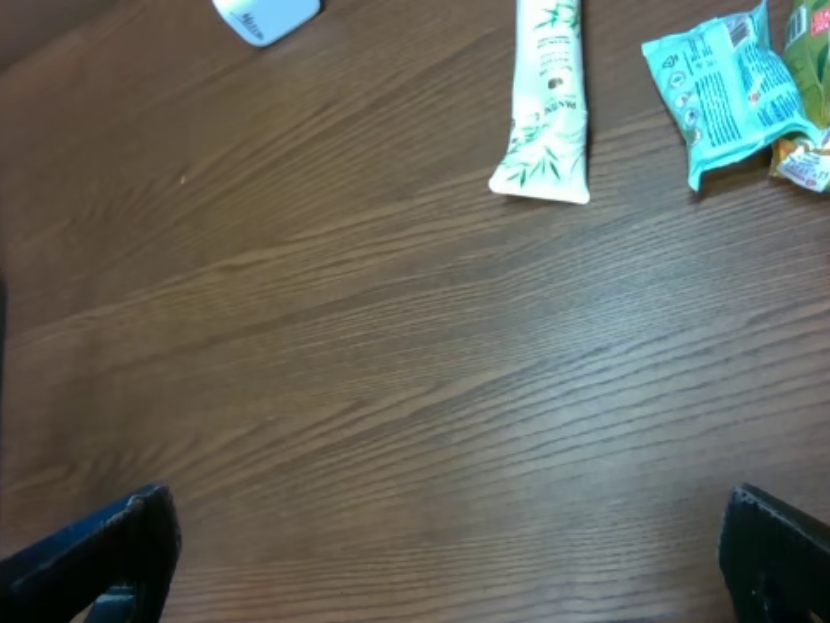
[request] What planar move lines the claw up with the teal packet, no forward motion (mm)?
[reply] Depth aside, aligning with the teal packet needs a move of 183mm right and 58mm up.
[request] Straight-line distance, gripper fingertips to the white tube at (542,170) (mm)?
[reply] Measured from the fingertips, the white tube at (542,170) is 351mm away.
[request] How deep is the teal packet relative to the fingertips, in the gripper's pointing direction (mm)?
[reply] In the pointing direction, the distance still to close between the jaws and the teal packet is 335mm.
